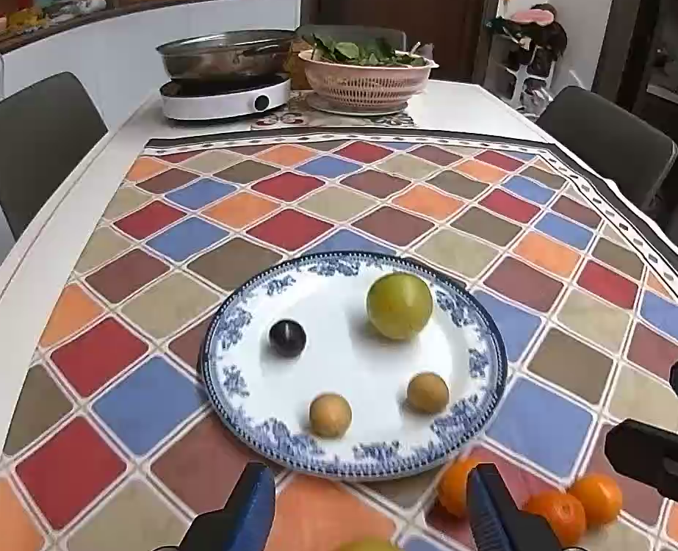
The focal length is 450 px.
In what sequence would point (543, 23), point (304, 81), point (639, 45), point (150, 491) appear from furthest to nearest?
point (543, 23) > point (639, 45) > point (304, 81) > point (150, 491)

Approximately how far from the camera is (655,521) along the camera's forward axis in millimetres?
208

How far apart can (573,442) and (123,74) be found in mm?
2031

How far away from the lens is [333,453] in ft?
0.808

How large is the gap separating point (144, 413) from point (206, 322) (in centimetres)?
9.4

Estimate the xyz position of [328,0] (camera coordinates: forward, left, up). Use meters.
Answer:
(2.008, 0.076, 1.422)

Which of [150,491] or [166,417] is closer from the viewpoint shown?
[150,491]

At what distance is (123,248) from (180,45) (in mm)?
555

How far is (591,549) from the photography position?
0.654 feet

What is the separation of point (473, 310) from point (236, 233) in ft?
0.815

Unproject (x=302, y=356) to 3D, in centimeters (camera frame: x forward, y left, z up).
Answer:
(31.8, 2.6, -5.7)

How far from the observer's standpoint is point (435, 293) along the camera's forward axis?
0.368m

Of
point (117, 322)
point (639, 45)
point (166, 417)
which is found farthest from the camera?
point (639, 45)

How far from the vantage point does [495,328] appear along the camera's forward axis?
0.329 metres

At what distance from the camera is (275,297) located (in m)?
0.361

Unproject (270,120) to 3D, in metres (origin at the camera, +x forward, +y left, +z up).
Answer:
(0.771, 0.123, 0.281)

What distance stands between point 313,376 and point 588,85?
2.001 m

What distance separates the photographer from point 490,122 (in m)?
0.847

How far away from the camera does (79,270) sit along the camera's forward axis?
407mm

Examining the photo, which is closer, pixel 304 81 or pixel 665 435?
pixel 665 435

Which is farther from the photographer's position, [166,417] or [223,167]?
[223,167]

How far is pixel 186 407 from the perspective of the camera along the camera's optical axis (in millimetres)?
282

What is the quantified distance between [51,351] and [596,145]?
906mm
